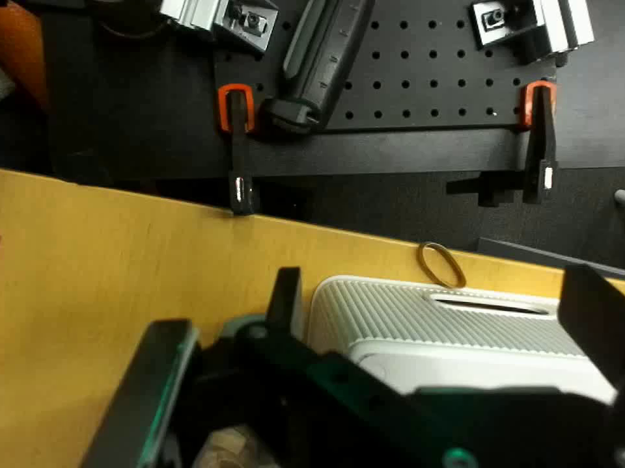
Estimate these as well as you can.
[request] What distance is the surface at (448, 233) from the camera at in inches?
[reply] 49.1 inches, roughly.
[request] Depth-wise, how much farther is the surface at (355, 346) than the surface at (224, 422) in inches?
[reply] 6.7 inches behind.
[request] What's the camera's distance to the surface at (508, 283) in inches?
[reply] Looks like 17.1 inches.
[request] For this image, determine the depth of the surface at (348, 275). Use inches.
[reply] I'd estimate 17.3 inches.
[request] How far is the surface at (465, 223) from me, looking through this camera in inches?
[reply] About 49.1 inches.
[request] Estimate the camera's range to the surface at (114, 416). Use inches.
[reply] It's about 3.6 inches away.
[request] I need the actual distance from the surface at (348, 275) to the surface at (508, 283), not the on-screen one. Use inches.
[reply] Estimated: 5.9 inches.
